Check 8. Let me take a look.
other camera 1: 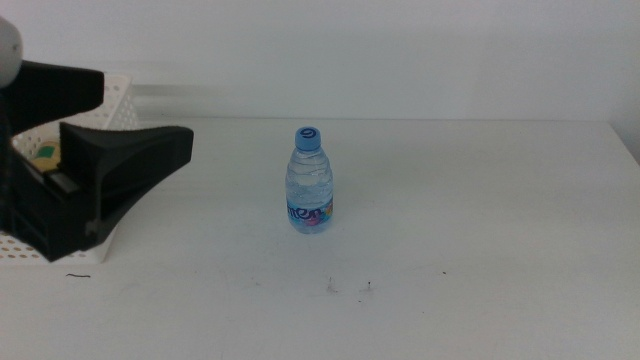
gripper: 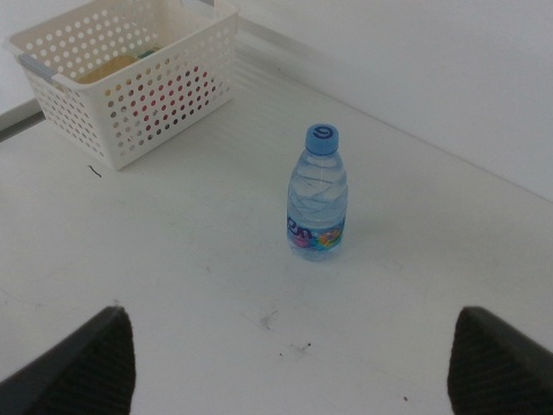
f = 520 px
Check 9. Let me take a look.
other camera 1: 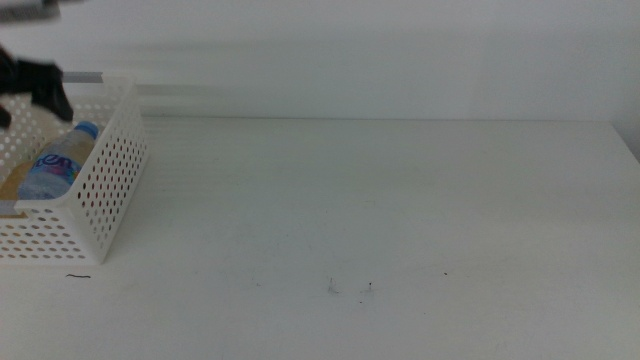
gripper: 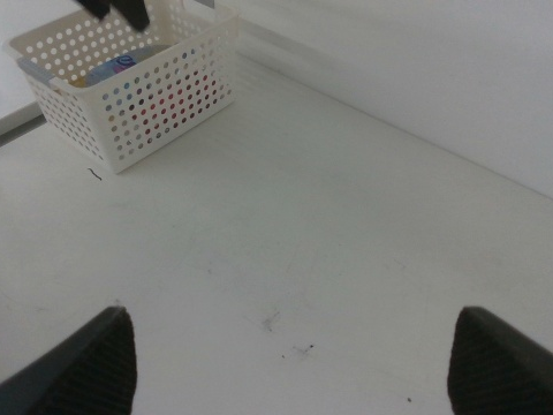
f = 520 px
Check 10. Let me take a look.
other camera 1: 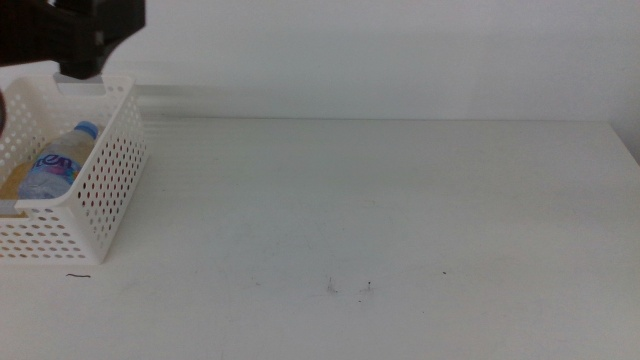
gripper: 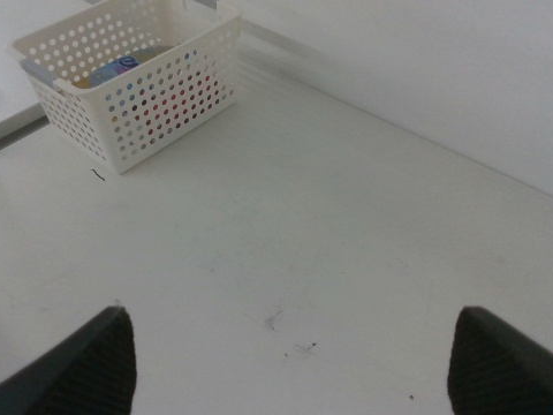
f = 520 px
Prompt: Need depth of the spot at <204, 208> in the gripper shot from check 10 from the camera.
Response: 65.2 centimetres

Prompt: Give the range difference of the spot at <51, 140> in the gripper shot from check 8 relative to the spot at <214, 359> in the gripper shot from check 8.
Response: 22.2 centimetres

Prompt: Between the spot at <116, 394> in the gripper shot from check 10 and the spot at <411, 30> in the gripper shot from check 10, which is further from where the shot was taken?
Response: the spot at <411, 30> in the gripper shot from check 10

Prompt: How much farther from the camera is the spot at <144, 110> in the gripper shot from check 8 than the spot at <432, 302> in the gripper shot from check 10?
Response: 10.1 centimetres

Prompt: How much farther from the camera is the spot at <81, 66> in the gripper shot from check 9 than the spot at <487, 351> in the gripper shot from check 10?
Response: 65.5 centimetres

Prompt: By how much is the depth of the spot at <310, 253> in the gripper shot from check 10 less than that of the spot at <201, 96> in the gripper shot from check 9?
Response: 12.8 centimetres

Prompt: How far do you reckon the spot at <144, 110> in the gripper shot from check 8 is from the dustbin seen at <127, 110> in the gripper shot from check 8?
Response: 2.8 centimetres

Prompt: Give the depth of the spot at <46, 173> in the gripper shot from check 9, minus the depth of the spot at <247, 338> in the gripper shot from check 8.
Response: 16.8 centimetres

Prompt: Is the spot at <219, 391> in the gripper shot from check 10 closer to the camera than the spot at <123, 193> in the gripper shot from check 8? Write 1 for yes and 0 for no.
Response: 1

